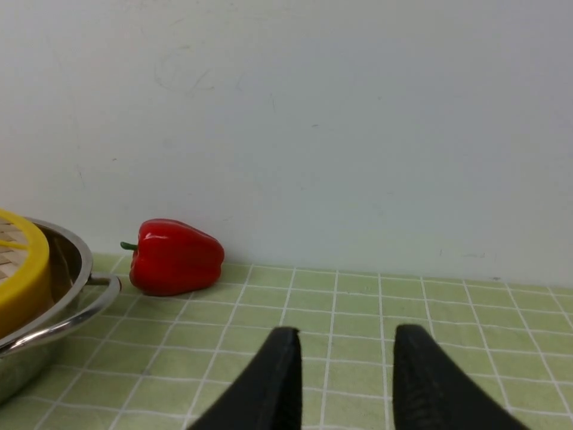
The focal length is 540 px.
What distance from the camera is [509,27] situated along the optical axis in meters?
0.503

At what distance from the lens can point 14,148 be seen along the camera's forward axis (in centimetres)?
61.6

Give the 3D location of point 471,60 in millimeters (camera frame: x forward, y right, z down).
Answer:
(518, 180, -151)

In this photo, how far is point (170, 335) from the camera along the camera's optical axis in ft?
1.625

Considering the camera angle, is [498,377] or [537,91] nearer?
[498,377]

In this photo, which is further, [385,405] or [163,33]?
[163,33]

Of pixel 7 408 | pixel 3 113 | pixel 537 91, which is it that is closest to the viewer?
pixel 7 408

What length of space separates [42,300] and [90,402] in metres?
0.087

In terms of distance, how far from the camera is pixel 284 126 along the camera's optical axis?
57.0cm

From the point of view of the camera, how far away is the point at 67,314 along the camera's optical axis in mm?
407

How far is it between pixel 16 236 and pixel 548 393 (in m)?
0.456

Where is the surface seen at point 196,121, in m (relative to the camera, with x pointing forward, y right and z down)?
(0.581, -0.094, -0.098)

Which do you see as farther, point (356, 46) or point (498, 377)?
point (356, 46)

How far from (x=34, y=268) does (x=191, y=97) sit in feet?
0.763

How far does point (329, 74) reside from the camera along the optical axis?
54.4cm

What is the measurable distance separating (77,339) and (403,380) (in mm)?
439

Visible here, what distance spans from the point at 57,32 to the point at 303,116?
0.257 metres

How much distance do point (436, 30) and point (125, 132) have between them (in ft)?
1.104

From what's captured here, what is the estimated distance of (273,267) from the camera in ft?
2.052

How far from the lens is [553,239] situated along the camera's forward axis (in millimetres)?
577

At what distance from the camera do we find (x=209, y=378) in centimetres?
44.1

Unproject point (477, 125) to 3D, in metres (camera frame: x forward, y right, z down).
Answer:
(0.541, 0.195, -0.092)

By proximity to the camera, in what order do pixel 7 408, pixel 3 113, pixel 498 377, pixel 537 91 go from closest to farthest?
pixel 7 408 → pixel 498 377 → pixel 537 91 → pixel 3 113
